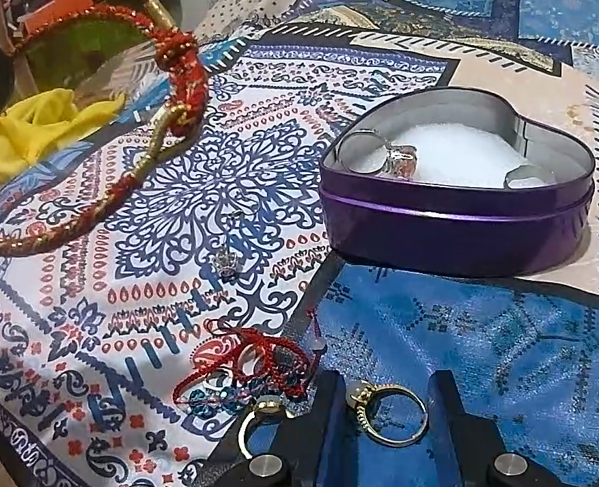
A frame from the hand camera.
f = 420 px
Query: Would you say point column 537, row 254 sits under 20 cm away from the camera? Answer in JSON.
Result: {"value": true}
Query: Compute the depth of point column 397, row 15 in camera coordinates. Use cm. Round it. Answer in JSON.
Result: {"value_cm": 34}
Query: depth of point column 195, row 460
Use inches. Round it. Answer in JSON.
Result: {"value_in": 4}
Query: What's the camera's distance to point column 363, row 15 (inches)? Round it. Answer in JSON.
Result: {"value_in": 13}
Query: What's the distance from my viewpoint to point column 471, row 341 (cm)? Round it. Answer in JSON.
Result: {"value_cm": 12}
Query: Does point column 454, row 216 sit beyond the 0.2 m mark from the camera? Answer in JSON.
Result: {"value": false}
